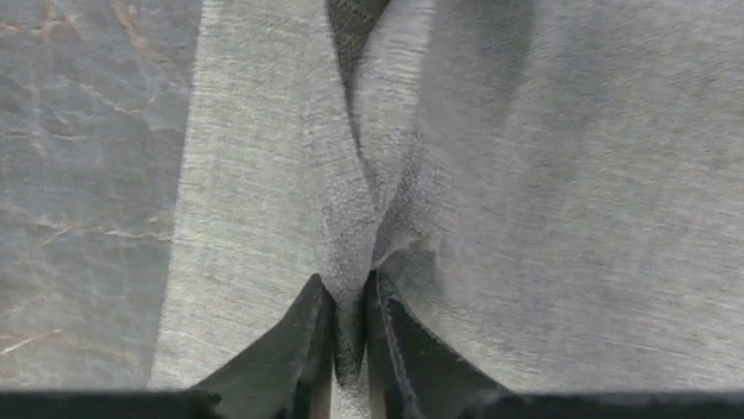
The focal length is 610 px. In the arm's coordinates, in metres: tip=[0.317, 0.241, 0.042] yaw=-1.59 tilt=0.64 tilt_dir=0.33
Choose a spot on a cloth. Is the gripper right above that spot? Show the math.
Cloth: at (571, 99)
Spot straight below the gripper: (350, 285)
Error right in the image ≈ 0.051 m
Error up in the image ≈ 0.044 m
Image right, in the arm's axes = (cos(yaw), sin(yaw)) = (cos(-1.59), sin(-1.59)) = (-0.019, -1.000)
Image up, in the arm's axes = (-sin(yaw), cos(yaw)) = (1.000, -0.019)
Move = error right * image right + error up * image up = 0.051 * (-0.019, -1.000) + 0.044 * (1.000, -0.019) = (0.043, -0.052) m
Goal = tip + move = (0.317, 0.241) + (0.043, -0.052) = (0.360, 0.189) m
Length of the move = sqrt(0.043^2 + (-0.052)^2) = 0.067 m
Lined up (within 0.02 m)? 0.067 >= 0.02, so no
